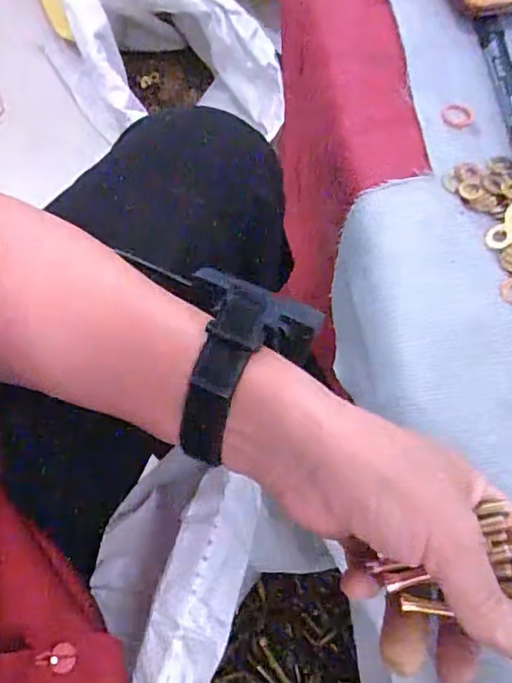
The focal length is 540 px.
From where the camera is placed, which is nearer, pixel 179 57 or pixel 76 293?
pixel 76 293

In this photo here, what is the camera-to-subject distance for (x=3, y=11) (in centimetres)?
89.9

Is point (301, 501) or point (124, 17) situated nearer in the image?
point (301, 501)

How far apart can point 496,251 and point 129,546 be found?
0.966 feet

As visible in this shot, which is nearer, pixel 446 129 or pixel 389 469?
pixel 389 469

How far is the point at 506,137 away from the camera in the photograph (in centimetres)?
34.8

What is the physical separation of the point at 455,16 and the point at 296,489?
334 mm

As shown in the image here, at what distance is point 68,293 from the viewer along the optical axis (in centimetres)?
26.0

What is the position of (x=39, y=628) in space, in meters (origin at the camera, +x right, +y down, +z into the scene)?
(-0.104, 0.138, 0.260)

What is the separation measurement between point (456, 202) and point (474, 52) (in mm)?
109

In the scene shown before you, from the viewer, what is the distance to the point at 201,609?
0.984 feet

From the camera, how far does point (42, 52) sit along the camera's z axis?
887mm

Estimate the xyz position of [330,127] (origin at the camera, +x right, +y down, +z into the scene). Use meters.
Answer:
(0.061, -0.175, 0.443)

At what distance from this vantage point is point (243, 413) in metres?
0.232

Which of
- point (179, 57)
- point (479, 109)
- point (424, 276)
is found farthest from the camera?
point (179, 57)

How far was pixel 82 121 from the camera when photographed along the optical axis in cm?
86.7

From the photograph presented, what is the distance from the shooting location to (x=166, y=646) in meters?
0.285

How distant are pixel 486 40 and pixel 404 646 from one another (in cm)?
36.6

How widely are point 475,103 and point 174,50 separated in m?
0.650

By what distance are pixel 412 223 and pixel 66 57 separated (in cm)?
76.4

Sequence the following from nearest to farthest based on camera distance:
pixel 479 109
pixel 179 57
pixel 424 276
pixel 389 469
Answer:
pixel 389 469, pixel 424 276, pixel 479 109, pixel 179 57

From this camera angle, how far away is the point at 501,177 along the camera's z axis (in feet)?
1.111

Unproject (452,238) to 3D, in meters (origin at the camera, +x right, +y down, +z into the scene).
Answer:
(0.119, -0.062, 0.326)
